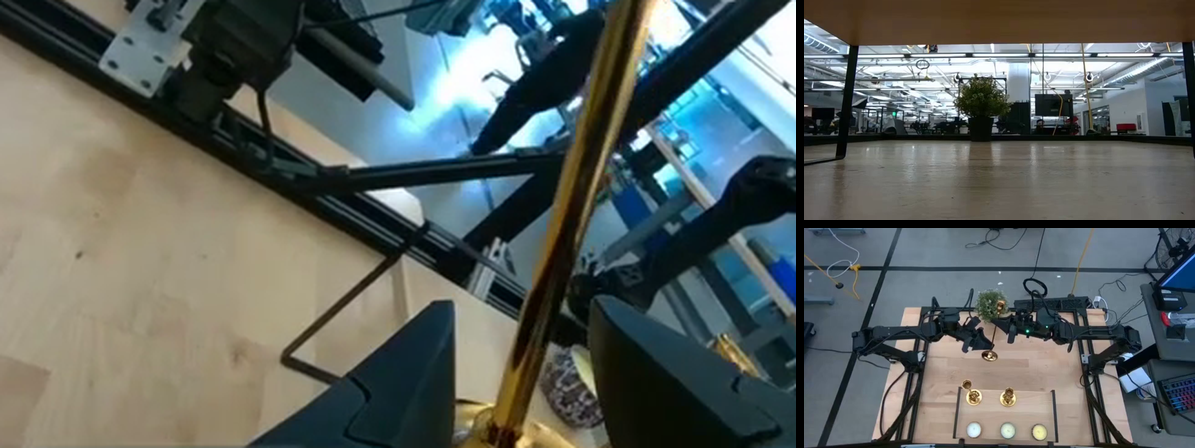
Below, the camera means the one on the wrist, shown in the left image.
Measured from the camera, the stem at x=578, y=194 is 9 cm away.
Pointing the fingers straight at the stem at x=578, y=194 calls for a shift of 1 cm to the right and 3 cm up.
